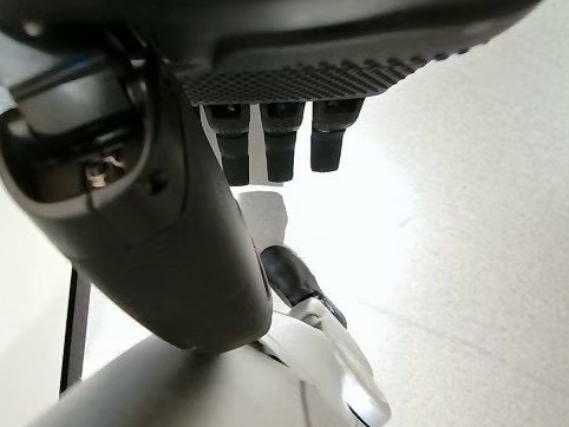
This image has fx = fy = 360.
**How far does pixel column 149, row 86 lie from the point of view of this shot? Roughly is fine.**
52 mm, roughly.

**Is the camera closer to pixel column 341, row 97 than to pixel column 119, row 260?**
no

**Depth to pixel column 261, row 379, please. Roughly is fine.**
Close to 116 mm.

